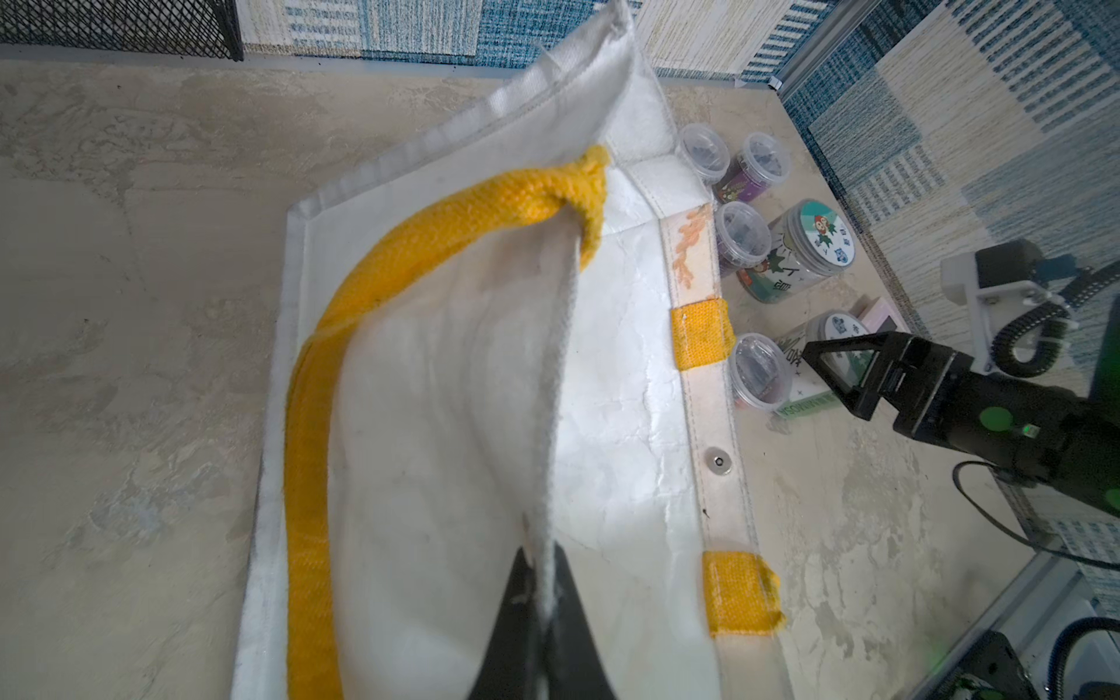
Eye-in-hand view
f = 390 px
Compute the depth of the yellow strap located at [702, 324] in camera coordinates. 25.2 cm
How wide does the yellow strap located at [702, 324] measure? 3.7 cm
